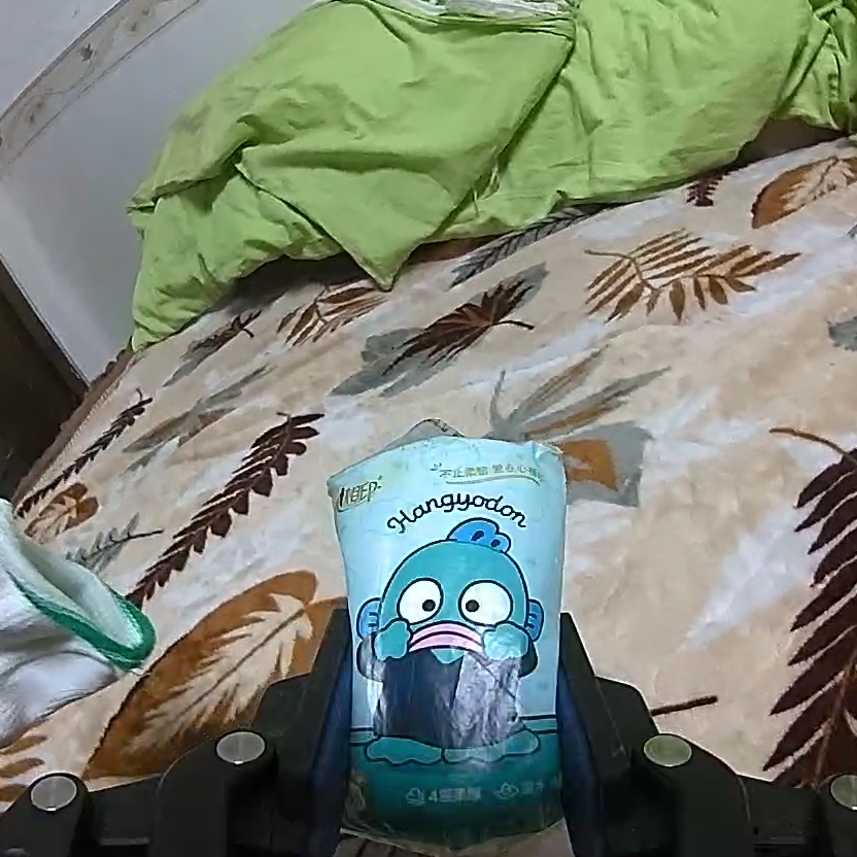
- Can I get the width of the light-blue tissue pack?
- Around 3.4 cm across.
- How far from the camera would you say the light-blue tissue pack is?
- 10.9 cm.
